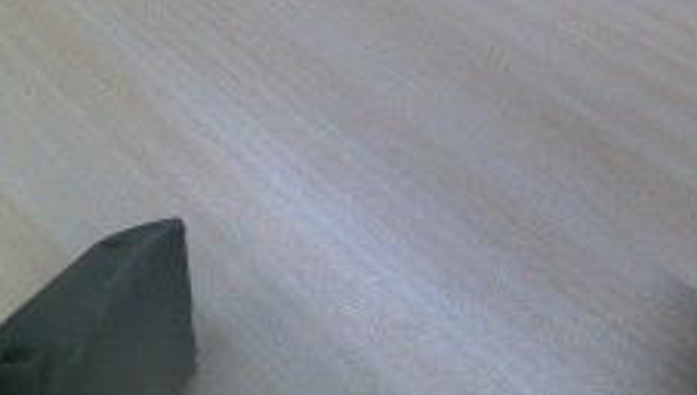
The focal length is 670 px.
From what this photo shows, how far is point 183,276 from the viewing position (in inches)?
3.50

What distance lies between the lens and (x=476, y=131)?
125mm

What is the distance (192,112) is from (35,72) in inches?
1.32

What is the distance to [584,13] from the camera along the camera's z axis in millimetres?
139

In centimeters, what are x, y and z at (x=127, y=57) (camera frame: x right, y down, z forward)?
(-4.3, -2.8, 13.7)

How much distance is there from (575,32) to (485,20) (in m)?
0.019

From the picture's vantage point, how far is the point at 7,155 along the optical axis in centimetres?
12.6

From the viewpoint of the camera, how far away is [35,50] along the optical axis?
0.139m

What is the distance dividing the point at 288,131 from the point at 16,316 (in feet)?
0.221

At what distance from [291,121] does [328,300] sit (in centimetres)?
3.7

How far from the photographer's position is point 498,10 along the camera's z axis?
14.1 centimetres

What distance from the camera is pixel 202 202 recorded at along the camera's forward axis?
0.390 ft

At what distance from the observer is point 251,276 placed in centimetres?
11.1

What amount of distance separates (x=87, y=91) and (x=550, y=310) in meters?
0.095

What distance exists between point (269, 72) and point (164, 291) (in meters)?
0.063

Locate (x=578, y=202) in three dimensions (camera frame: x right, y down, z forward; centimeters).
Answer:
(4.1, 0.1, 11.6)

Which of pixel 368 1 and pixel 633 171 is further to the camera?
pixel 368 1

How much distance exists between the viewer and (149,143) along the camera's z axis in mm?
126

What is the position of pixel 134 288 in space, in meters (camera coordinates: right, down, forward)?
(-0.023, 0.010, 0.076)

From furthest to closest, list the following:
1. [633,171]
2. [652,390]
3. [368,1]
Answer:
[368,1] → [633,171] → [652,390]

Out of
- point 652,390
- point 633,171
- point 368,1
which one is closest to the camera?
point 652,390

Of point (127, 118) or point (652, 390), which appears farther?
point (127, 118)
